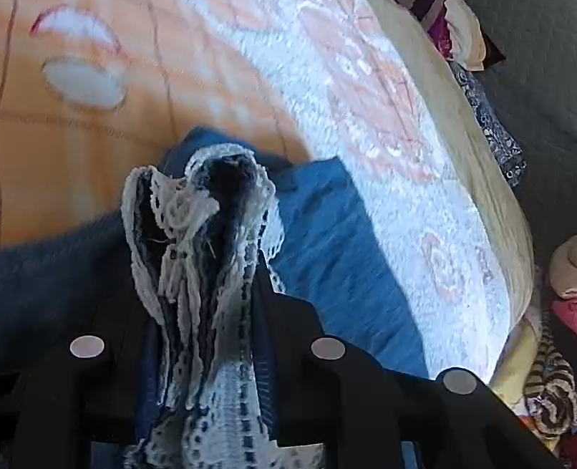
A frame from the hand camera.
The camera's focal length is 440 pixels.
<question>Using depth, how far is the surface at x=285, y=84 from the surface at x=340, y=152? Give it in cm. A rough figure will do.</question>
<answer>6</answer>
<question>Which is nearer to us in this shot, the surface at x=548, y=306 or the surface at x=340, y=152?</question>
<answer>surface at x=340, y=152</answer>
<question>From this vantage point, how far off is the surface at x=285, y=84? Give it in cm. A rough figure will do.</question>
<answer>27</answer>
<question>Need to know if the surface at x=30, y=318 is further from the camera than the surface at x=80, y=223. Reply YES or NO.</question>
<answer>NO</answer>
